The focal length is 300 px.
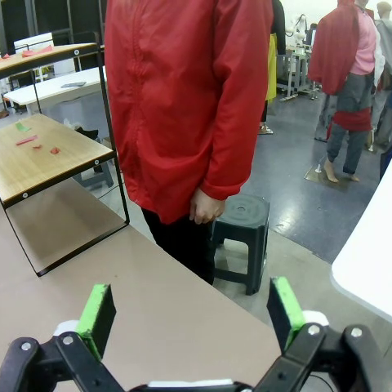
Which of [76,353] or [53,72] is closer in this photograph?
[76,353]

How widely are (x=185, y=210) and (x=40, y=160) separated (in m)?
0.35

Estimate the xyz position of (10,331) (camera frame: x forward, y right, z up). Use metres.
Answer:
(0.354, -0.282, -0.209)

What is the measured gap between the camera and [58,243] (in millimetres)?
526

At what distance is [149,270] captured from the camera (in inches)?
18.76

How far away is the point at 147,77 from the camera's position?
535mm

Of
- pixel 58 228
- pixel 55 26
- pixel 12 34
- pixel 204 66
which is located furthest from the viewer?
pixel 55 26

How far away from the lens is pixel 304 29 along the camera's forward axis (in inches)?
152.92

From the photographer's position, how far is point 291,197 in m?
2.11

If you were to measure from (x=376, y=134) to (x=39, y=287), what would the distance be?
357.3 centimetres

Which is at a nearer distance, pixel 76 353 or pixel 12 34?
pixel 76 353

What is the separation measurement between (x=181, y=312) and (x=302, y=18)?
15.723 ft

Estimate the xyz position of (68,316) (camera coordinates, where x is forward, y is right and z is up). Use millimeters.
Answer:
(389, -192, -182)

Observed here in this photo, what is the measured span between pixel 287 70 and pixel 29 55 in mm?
4713

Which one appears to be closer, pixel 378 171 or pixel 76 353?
pixel 76 353

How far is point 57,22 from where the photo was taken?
201.33 inches

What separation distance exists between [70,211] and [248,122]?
421 mm

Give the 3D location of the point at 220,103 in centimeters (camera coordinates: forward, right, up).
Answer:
(51.7, 4.6, 16.9)

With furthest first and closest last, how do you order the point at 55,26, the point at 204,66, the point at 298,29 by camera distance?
the point at 55,26, the point at 298,29, the point at 204,66

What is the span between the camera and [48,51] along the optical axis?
37.7cm

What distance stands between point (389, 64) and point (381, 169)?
4.221 feet

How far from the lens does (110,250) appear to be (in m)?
0.51

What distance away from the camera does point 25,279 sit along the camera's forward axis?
0.44 meters
